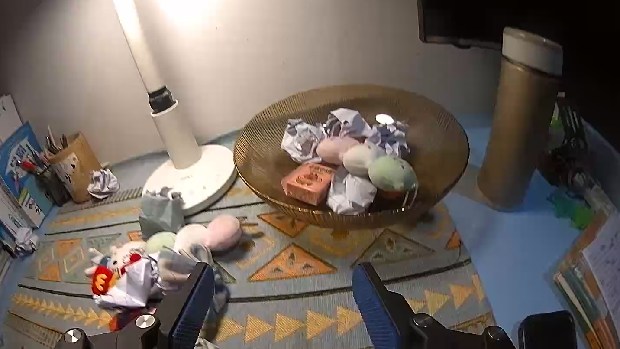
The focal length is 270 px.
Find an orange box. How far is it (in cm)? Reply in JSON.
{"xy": [309, 181], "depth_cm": 30.1}
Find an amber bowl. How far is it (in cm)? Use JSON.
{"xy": [447, 135], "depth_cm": 27.1}
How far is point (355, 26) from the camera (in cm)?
32.5
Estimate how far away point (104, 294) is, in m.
0.236
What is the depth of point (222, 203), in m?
0.346
